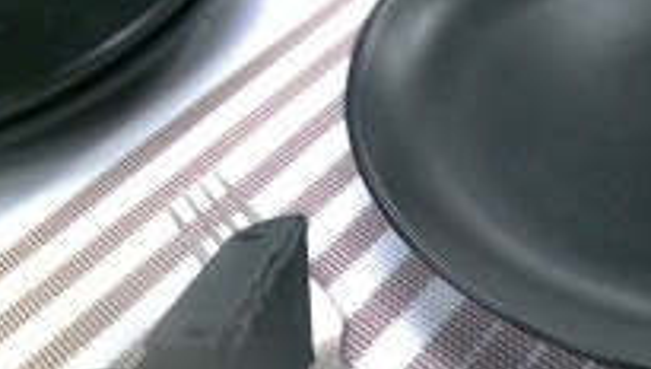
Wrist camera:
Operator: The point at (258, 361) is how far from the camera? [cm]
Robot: 8.0
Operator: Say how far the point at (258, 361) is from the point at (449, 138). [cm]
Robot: 13.7
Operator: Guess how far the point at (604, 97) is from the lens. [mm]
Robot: 205
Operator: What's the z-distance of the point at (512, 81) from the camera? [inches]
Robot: 8.6
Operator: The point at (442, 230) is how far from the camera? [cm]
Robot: 17.1
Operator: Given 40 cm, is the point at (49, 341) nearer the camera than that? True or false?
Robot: true
